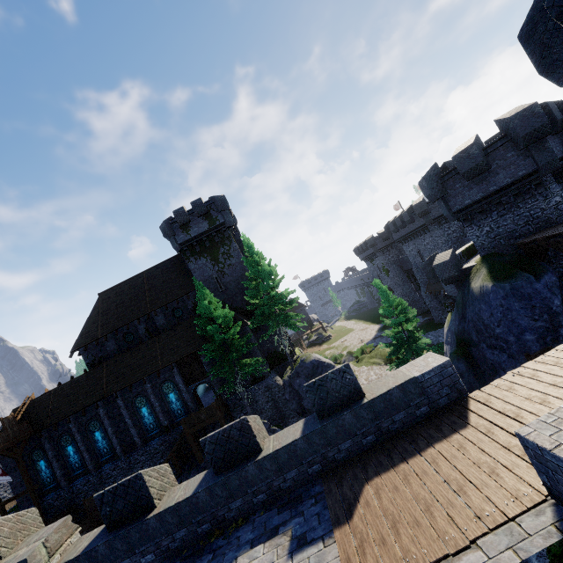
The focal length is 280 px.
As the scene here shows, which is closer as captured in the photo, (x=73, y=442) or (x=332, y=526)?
(x=332, y=526)

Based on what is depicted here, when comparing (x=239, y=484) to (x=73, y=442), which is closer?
(x=239, y=484)

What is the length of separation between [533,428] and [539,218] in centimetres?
1745

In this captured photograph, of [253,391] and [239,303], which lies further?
[239,303]

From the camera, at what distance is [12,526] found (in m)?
7.55

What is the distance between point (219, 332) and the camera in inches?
995

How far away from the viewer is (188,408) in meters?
27.7

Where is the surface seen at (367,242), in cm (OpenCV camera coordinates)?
(1685, -769, 5531)

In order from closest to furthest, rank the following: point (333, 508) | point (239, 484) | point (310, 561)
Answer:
point (310, 561)
point (333, 508)
point (239, 484)

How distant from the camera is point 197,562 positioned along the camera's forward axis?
616 cm

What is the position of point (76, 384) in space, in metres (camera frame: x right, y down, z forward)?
(-20.99, 10.61, 28.89)

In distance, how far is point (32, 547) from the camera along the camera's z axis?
22.4 feet

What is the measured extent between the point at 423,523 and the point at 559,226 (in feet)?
56.5

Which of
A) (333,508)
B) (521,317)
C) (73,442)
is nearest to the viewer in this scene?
(333,508)

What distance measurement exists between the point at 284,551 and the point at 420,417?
13.6ft

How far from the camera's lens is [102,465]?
27281 mm

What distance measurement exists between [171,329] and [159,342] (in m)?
1.69

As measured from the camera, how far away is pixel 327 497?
19.9ft

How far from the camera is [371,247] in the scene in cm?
5525

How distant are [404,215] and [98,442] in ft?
144

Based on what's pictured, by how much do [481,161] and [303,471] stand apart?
1872 cm

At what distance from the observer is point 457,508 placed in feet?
14.6

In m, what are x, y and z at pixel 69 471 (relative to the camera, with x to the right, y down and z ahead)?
(-20.54, 18.33, 27.22)
